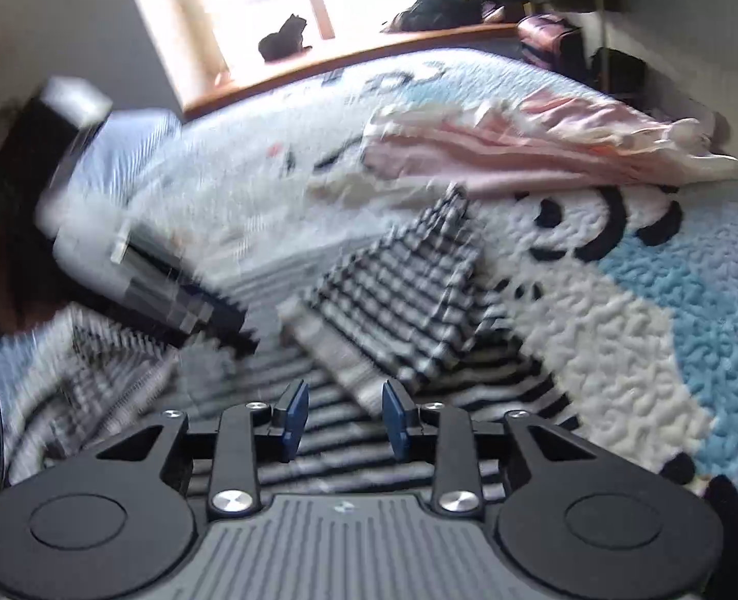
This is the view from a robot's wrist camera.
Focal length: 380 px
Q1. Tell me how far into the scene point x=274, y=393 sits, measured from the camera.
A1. 0.230 m.

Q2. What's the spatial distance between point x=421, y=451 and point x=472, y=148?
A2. 0.350 m.

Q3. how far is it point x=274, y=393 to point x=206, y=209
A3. 0.341 m.

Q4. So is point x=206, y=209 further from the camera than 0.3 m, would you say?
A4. Yes.

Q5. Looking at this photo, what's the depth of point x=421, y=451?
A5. 0.090 m.

